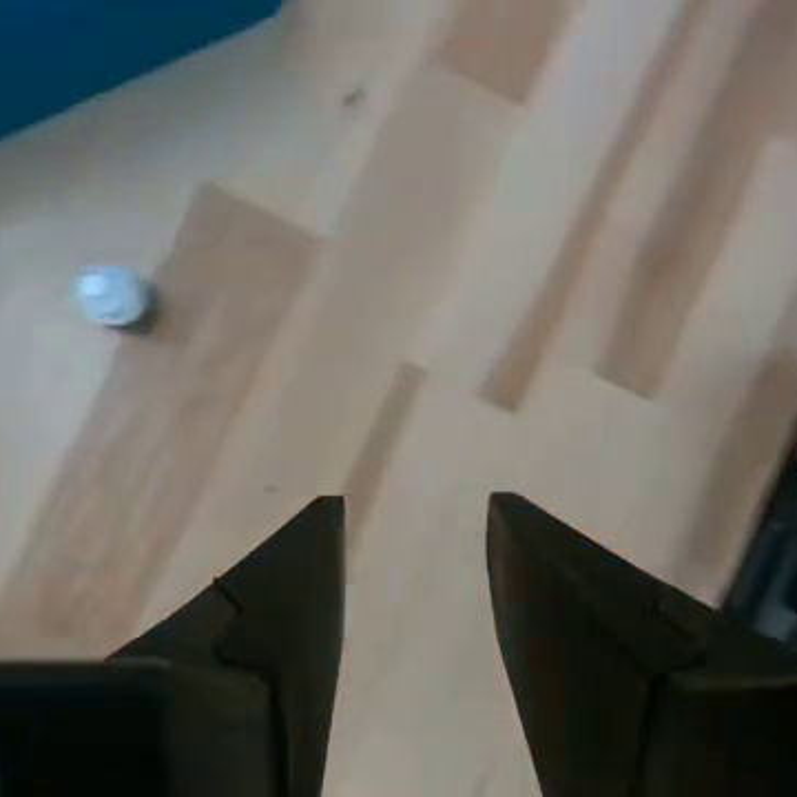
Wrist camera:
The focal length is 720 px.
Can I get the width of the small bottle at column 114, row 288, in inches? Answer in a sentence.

Edge to edge, the small bottle at column 114, row 288 spans 0.9 in.

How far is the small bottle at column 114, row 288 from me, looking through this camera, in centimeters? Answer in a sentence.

Looking through the camera, the small bottle at column 114, row 288 is about 20.6 cm away.

